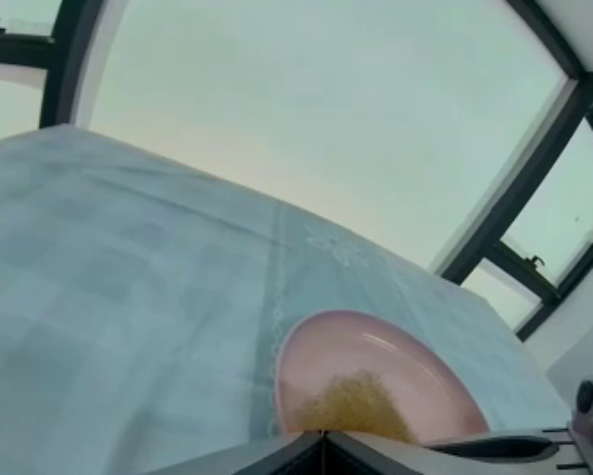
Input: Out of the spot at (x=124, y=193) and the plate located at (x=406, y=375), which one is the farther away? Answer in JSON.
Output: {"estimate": "spot at (x=124, y=193)"}
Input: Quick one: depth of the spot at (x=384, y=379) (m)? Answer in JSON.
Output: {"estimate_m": 0.261}
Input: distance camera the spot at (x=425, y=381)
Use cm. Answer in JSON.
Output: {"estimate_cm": 27.4}
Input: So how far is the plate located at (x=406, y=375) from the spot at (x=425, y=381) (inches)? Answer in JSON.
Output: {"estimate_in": 1.1}
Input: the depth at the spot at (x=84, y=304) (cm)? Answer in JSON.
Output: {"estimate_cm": 19.8}
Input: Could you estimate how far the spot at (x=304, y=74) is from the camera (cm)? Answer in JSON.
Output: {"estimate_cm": 80.2}
